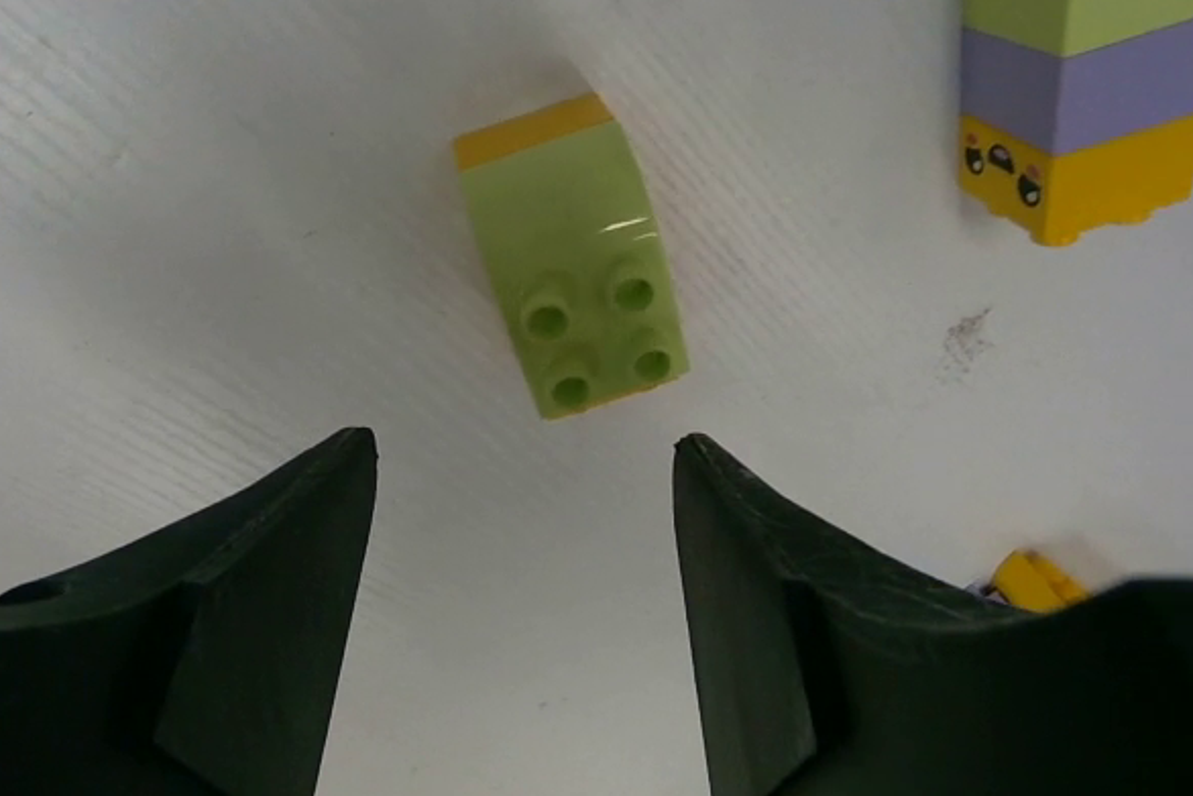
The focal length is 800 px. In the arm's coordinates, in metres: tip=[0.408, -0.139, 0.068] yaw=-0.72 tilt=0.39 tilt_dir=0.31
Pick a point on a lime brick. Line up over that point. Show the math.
Lime brick: pixel (575, 261)
Spot straight below the gripper: (484, 329)
Error right in the picture ≈ 0.012 m
Error up in the picture ≈ 0.033 m
Picture right, in the arm's axes = (cos(yaw), sin(yaw)) = (cos(-0.72), sin(-0.72)) = (0.752, -0.659)
Picture up, in the arm's axes = (-sin(yaw), cos(yaw)) = (0.659, 0.752)
Move = error right × picture right + error up × picture up = 0.012 × (0.752, -0.659) + 0.033 × (0.659, 0.752) = (0.031, 0.017) m
New position = tip + move = (0.408, -0.139) + (0.031, 0.017) = (0.439, -0.122) m
Length of the move = √(0.031² + 0.017²) = 0.035 m
Lined up already (within 0.02 m)? 0.035 ≥ 0.02, so no
